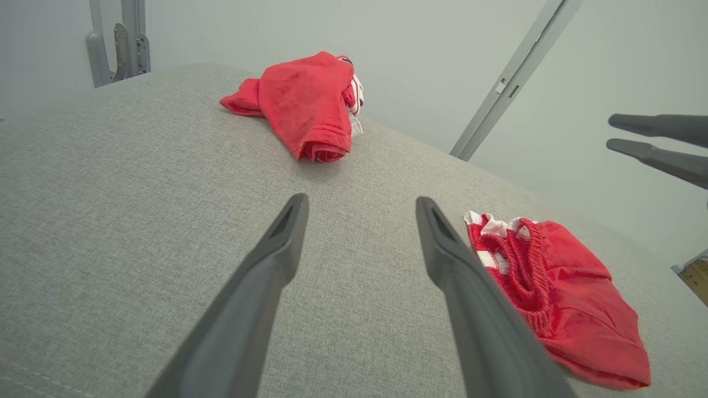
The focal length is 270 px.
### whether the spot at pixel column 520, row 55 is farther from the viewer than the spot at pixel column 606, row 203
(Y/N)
N

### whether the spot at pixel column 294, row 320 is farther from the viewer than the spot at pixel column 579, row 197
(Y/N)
N

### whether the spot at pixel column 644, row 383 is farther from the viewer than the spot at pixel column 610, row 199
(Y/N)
N

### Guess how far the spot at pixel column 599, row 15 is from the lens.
approximately 0.533 m

